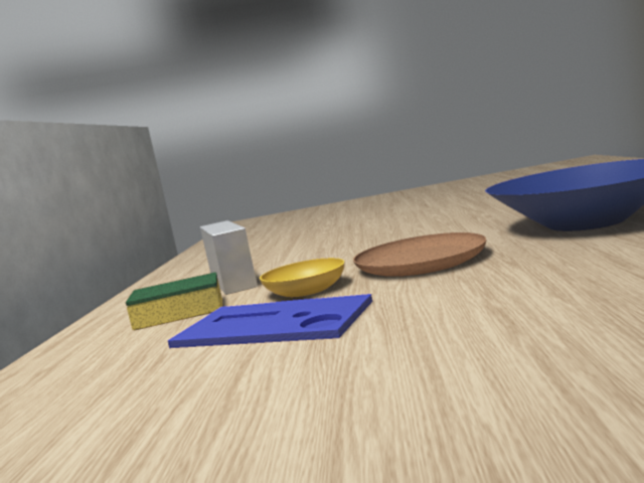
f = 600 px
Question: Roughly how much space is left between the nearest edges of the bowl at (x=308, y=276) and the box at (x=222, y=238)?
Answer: 45mm.

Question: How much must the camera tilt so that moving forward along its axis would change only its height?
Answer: 81°.

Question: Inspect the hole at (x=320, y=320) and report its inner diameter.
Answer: 42mm.

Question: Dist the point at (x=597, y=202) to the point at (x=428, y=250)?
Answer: 222mm.

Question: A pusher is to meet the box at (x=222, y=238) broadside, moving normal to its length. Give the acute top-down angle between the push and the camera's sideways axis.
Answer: 16°.

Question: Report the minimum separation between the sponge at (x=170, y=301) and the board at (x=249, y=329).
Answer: 15mm.

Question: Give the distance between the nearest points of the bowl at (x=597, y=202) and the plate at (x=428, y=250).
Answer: 56mm.

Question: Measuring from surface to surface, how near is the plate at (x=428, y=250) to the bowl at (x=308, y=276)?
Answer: 16mm.

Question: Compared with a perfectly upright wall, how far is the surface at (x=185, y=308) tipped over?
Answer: 0°.

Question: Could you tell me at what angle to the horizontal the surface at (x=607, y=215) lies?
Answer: 38°.

